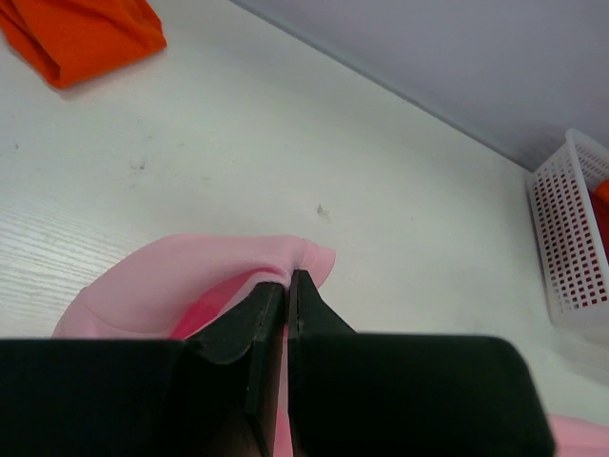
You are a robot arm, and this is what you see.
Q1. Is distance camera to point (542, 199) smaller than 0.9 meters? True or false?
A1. true

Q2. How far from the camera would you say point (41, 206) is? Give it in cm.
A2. 28.9 centimeters

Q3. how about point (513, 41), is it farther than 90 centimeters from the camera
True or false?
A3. false

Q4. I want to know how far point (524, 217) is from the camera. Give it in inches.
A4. 24.6 inches

